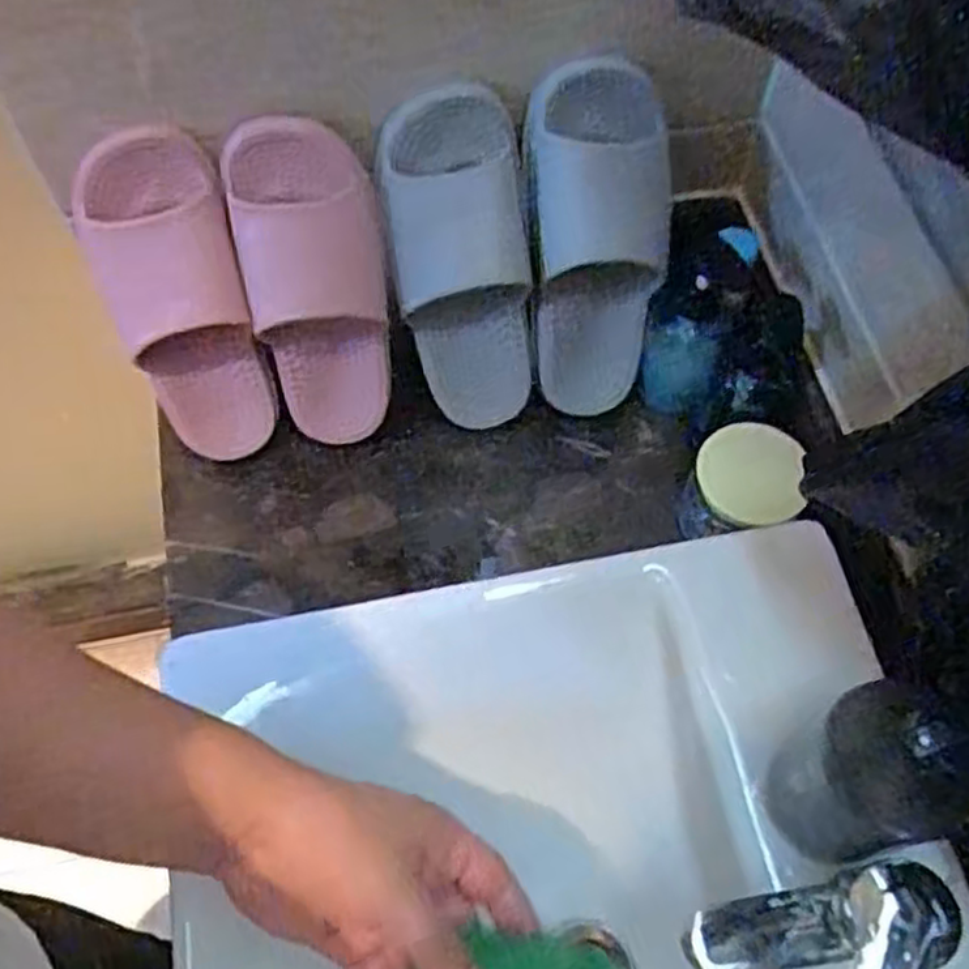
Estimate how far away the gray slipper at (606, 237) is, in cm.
74.3
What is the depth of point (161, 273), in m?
0.665
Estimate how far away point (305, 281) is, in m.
0.688
